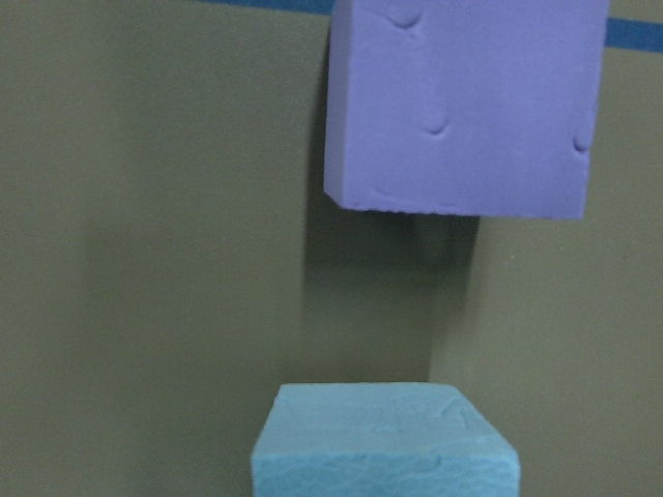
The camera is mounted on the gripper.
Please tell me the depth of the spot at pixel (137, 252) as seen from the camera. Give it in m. The spot at pixel (137, 252) sits about 0.169 m away.
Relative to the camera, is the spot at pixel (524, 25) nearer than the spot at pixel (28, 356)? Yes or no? yes
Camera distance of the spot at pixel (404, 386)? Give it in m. Depth: 0.156 m.
